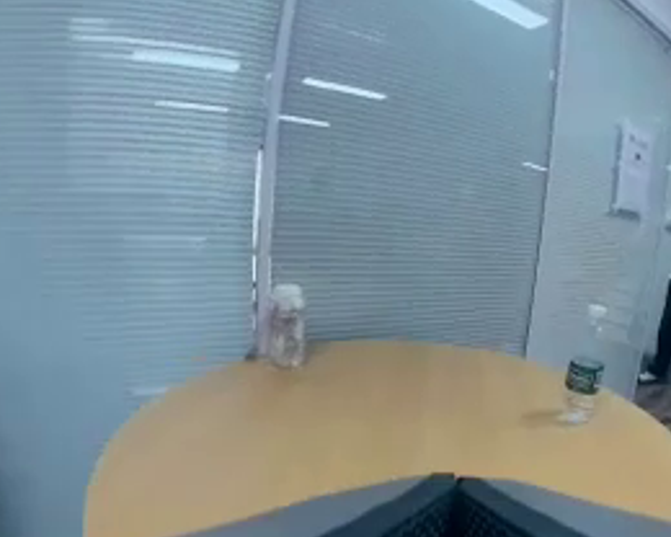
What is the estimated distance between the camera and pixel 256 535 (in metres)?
0.078

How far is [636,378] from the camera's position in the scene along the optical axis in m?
1.888

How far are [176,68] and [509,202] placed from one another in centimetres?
116.4

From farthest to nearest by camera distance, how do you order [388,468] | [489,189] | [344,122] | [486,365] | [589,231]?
[589,231] → [489,189] → [344,122] → [486,365] → [388,468]

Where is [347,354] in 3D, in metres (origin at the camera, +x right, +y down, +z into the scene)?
(0.024, 0.216, 0.975)

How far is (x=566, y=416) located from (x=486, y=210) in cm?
89.9

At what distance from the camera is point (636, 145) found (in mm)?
1603

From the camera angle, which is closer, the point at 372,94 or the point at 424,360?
the point at 424,360

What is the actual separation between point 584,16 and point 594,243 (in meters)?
1.102

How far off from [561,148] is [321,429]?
147.1cm

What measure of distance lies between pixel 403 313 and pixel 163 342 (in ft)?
2.371

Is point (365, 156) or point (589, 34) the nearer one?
point (365, 156)

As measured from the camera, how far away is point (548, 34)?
1.327 m

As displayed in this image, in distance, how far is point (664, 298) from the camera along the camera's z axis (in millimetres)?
1985

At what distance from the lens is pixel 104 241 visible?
3.234 ft

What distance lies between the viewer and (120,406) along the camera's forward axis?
1.036 metres

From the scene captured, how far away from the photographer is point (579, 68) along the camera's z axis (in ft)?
4.605

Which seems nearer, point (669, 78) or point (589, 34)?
point (589, 34)

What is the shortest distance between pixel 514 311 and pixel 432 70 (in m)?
0.961

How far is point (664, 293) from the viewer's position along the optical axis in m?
1.966

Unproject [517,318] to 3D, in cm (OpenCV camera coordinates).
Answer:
(72.9, 20.4, 144.8)

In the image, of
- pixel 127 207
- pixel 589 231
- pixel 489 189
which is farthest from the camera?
pixel 589 231

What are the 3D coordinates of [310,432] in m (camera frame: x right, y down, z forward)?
(-0.048, 0.262, 0.612)
